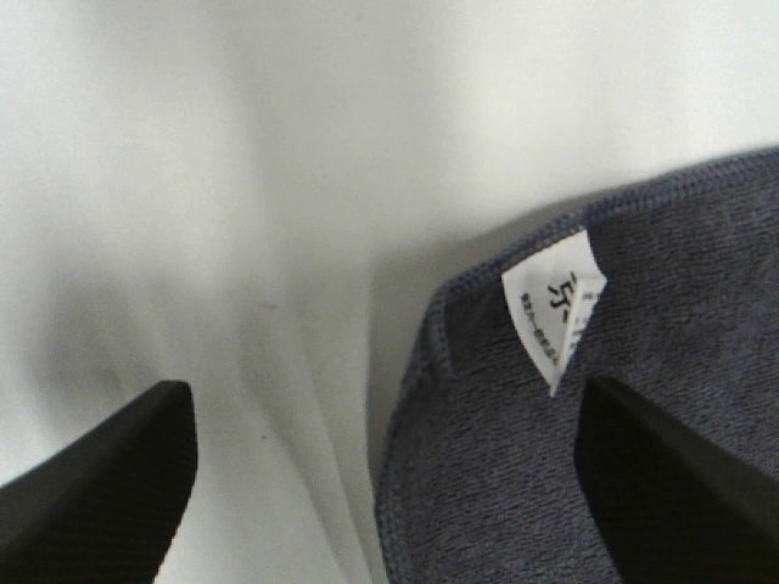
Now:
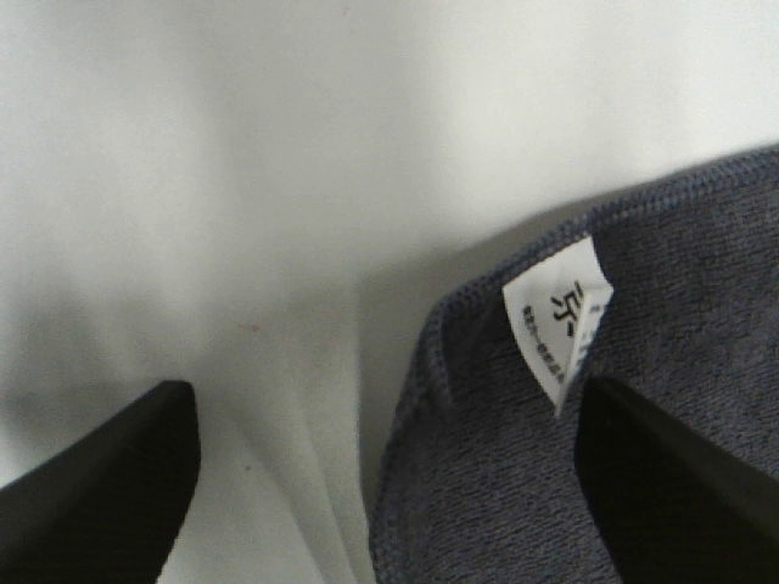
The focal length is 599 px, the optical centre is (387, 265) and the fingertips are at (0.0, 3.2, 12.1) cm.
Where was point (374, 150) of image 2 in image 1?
[385, 144]
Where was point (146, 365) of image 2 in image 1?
[175, 341]
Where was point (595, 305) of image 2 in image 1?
[588, 293]
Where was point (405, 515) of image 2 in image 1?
[409, 485]
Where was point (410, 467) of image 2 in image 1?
[414, 440]
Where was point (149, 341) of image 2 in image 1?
[178, 318]
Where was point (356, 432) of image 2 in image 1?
[364, 408]
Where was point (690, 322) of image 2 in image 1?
[680, 314]
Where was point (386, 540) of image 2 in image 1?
[390, 508]
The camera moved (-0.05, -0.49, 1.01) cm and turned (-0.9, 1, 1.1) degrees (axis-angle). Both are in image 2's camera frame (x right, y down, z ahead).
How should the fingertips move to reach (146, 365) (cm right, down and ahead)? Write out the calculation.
In image 1: (175, 341)
Lens distortion: small
Without the rotation = (175, 341) rotated by (0.9, -1, -1.1) degrees = (165, 336)
Parallax in y = 336 - 365 = -29 px
Pixels from centre = 336 - 265 = 71 px
Depth = (focal length * move down - pixels from centre * move ahead) / parallax = (599 * (-0.49) - 71 * 1.01) / (-29) = (-293.51 - 71.71) / (-29) = -365.22 / (-29) = 12.6 cm
Right of the camera = (x - centre x) * depth / focal length = (146 - 387) * 12.6 / 599 = -5.1 cm
Down from the camera = (y - centre y) * depth / focal length = (365 - 265) * 12.6 / 599 = 2.1 cm
Offset = (right, down, depth) - fingertips = (-5.1, 2.1, 12.6) - (0.0, 3.2, 12.1) = (-5.1, -1.1, 0.5) cm
Would the fingertips close on that exact spot? no
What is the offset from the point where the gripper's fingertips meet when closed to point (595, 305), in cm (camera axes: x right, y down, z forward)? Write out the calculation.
In image 1: (588, 293)
Lens distortion: small
Without the rotation = (588, 293) rotated by (0.9, -1, -1.1) degrees = (577, 280)
Parallax in y = 280 - 305 = -25 px
Pixels from centre = 280 - 265 = 15 px
Depth = (focal length * move down - pixels from centre * move ahead) / parallax = (599 * (-0.49) - 15 * 1.01) / (-25) = (-293.51 - 15.15) / (-25) = -308.66 / (-25) = 12.3 cm
Right of the camera = (x - centre x) * depth / focal length = (595 - 387) * 12.3 / 599 = 4.3 cm
Down from the camera = (y - centre y) * depth / focal length = (305 - 265) * 12.3 / 599 = 0.8 cm
Offset = (right, down, depth) - fingertips = (4.3, 0.8, 12.3) - (0.0, 3.2, 12.1) = (4.3, -2.4, 0.2) cm
Would the fingertips close on that exact spot? no
